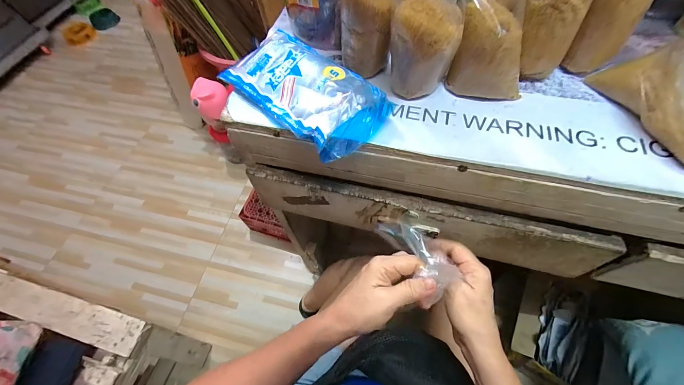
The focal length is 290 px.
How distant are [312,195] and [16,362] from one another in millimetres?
697

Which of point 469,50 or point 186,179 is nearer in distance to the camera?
point 469,50

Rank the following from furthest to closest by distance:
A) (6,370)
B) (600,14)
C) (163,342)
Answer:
(163,342) > (6,370) > (600,14)

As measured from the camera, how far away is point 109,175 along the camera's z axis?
1.239 metres

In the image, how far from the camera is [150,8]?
888 millimetres

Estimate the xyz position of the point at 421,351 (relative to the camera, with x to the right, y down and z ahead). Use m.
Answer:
(0.117, 0.233, 0.423)

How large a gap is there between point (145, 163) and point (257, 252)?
2.255 ft

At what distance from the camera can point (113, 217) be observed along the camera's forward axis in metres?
1.148

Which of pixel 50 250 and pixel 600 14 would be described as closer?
pixel 600 14

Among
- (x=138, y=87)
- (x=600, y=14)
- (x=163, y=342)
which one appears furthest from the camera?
(x=138, y=87)

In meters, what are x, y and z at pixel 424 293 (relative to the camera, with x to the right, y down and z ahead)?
(0.082, 0.101, 0.286)

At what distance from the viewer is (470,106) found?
0.327 metres

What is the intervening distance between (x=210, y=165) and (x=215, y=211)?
8.17 inches

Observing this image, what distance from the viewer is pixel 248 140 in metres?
0.356

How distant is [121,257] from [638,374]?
1.468m

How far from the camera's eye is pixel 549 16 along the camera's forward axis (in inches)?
11.29

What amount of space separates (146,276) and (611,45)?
1.283 metres

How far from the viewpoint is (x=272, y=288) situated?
988 millimetres

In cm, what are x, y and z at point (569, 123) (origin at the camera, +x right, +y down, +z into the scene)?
(24.2, -7.3, 30.6)

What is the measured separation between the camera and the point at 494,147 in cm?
29.8

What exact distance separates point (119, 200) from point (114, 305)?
43.0cm

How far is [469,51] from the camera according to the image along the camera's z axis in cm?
29.5

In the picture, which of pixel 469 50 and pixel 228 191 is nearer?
pixel 469 50
